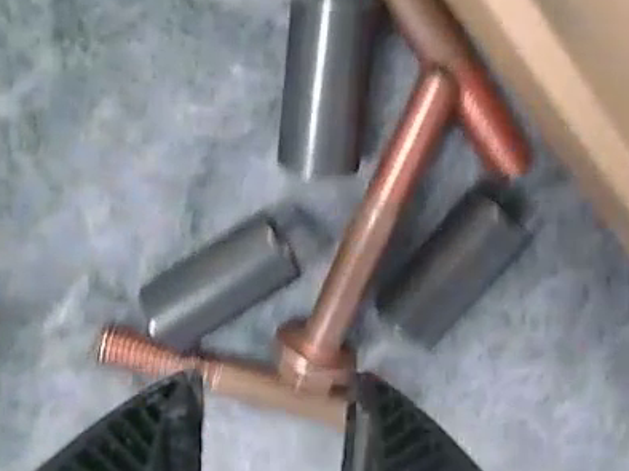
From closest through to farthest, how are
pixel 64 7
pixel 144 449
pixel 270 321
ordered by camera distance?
pixel 144 449, pixel 64 7, pixel 270 321

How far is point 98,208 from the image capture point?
16.7 cm

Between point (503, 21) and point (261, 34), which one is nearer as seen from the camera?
point (503, 21)

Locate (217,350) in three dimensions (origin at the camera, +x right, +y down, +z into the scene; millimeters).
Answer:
(-24, 29, 177)

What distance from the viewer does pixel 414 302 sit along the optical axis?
0.165 meters

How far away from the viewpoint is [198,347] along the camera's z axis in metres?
0.175

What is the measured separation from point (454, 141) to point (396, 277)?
0.034 m

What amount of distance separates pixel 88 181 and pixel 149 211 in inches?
0.60

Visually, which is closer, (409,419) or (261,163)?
(409,419)

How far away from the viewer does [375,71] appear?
165 mm

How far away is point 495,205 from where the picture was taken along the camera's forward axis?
0.161 meters

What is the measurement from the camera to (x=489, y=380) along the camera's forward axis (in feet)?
0.594

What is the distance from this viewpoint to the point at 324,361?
6.65 inches

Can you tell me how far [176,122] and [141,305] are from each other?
0.142ft

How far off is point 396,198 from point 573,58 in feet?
0.165

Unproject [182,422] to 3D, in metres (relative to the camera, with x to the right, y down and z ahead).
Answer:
(-0.021, 0.030, 0.115)

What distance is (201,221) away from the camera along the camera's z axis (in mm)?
169

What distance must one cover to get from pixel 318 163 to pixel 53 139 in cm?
6.1

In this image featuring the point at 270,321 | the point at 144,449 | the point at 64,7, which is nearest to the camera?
the point at 144,449

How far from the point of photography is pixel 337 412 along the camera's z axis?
17.2cm

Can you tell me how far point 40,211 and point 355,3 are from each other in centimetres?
8.4

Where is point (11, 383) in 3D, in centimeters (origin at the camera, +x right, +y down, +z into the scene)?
(-7.6, 3.7, 17.6)

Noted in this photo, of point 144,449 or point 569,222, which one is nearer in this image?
point 144,449
